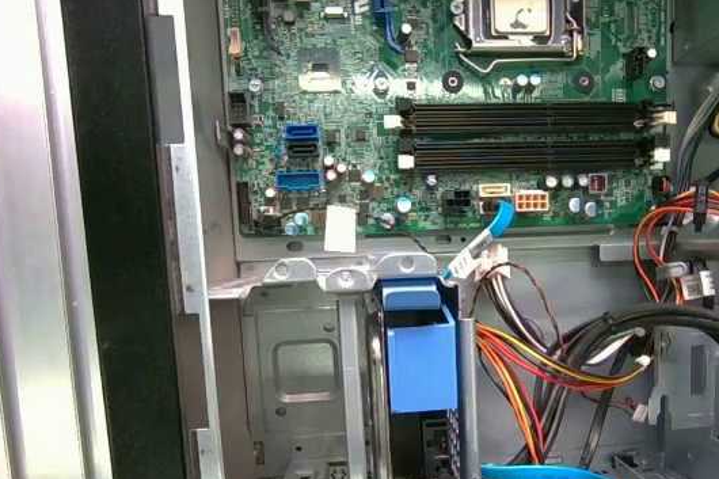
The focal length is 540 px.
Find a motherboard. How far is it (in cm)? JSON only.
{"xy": [418, 102], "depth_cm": 29.2}
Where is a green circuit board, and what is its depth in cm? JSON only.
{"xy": [327, 22], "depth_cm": 28.3}
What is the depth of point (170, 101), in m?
0.138
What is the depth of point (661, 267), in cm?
29.5
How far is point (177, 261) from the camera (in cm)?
14.1
